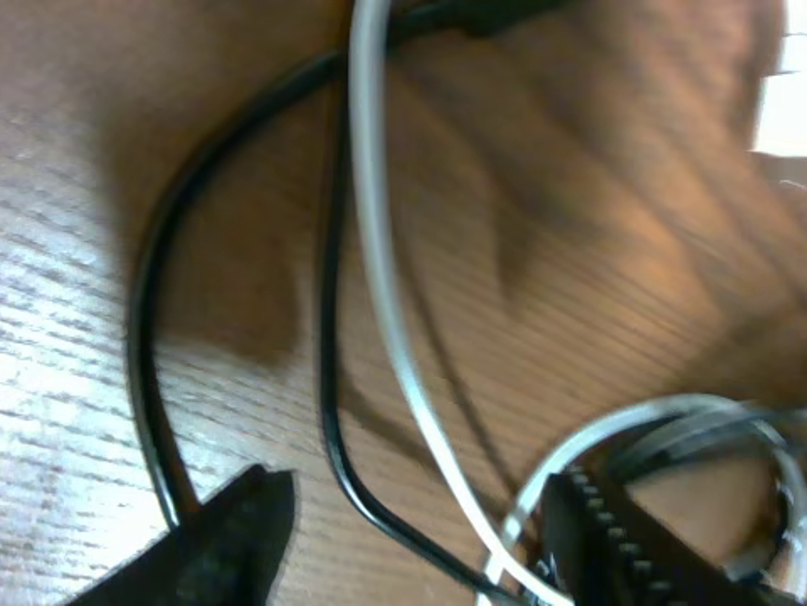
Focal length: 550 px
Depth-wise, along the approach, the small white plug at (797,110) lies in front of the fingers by 80 mm.
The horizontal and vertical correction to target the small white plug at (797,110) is 100 mm to the right and 55 mm up.
